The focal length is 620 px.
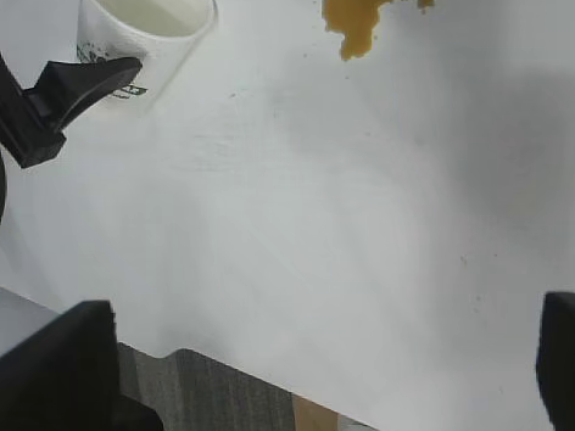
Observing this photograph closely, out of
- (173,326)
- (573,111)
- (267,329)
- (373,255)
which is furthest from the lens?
(173,326)

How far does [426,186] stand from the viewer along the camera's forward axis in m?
0.334

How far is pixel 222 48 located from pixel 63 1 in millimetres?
203

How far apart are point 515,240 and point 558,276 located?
0.084ft

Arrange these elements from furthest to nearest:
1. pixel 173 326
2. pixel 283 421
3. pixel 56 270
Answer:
1. pixel 283 421
2. pixel 56 270
3. pixel 173 326

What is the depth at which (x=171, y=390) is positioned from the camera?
196.9 cm

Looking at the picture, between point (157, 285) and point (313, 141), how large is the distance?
0.728 feet

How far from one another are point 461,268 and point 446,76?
0.102 m

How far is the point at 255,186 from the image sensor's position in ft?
1.401

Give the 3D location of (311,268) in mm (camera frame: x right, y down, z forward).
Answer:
(15, 34, 407)

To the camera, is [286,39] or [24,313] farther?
[24,313]

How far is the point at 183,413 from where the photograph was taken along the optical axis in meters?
1.950

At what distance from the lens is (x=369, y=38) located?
339 mm

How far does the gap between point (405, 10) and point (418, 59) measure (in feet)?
0.087

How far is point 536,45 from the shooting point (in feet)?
0.916

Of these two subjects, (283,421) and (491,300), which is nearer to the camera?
(491,300)

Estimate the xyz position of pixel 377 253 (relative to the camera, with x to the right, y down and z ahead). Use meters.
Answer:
(0.053, 0.023, 0.367)

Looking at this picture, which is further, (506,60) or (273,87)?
(273,87)

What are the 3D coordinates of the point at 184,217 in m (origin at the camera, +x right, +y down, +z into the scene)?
(-0.080, 0.001, 0.489)

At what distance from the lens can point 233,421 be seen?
69.90 inches

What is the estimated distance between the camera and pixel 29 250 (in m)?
0.685

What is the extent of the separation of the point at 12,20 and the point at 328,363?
0.450 m

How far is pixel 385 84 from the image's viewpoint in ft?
1.109
